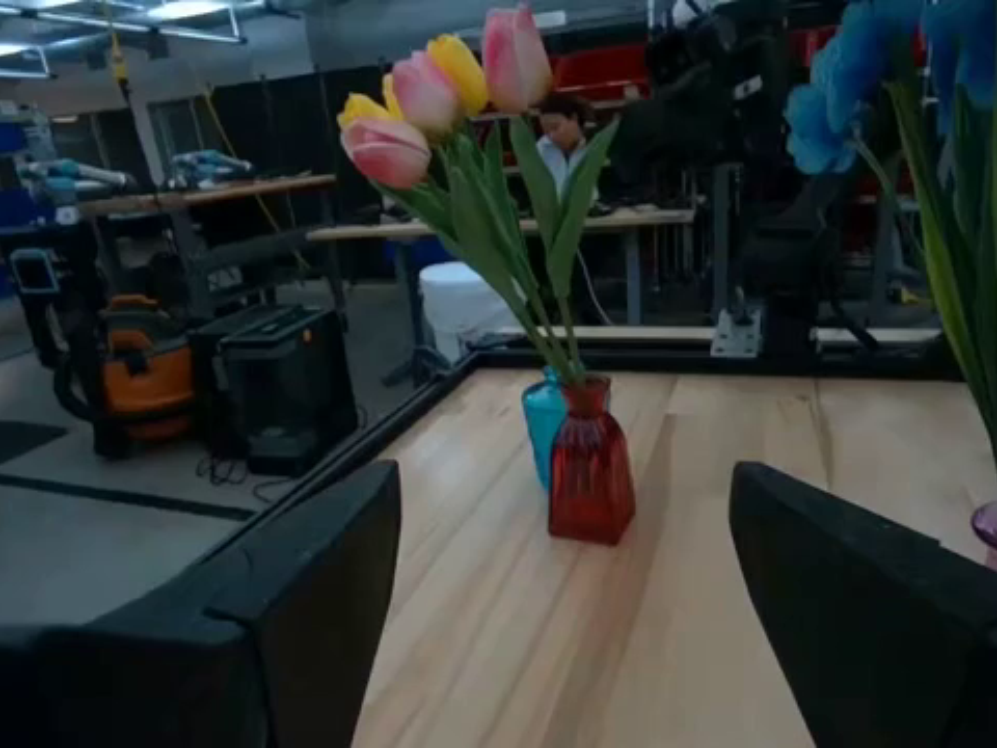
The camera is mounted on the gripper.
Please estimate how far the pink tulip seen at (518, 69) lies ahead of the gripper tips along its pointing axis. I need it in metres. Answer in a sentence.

The fingertips would draw even with the pink tulip seen at (518, 69) after a forward move of 0.275 metres.

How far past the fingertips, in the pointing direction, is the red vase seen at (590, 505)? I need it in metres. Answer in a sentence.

The approach-axis offset between the TCP and the red vase seen at (590, 505) is 0.307 metres.

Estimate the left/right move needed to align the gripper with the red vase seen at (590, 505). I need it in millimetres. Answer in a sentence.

To line the gripper up with the red vase seen at (590, 505), it needs to move 40 millimetres to the right.

